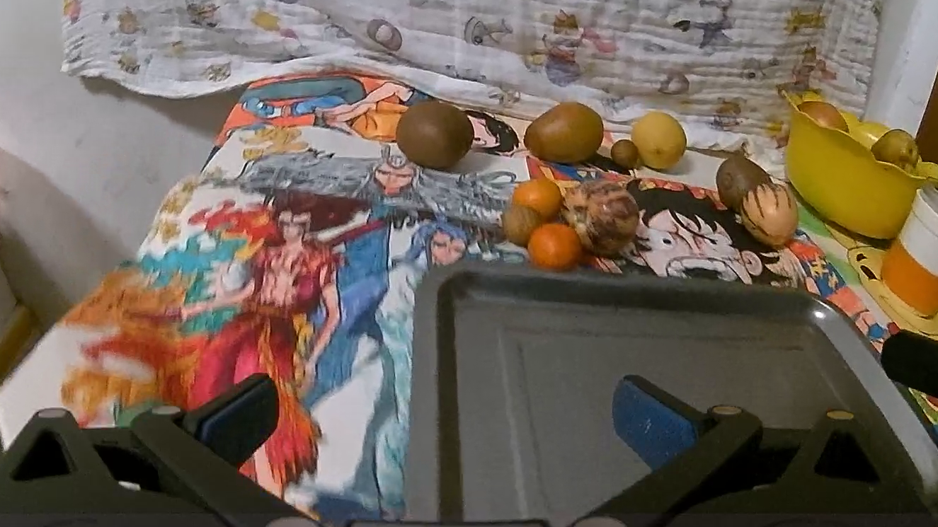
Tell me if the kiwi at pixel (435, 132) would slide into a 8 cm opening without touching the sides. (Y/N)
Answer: Y
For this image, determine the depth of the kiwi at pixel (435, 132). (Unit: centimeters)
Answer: roughly 41 cm
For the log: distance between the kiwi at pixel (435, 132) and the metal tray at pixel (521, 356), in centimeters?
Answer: roughly 21 cm
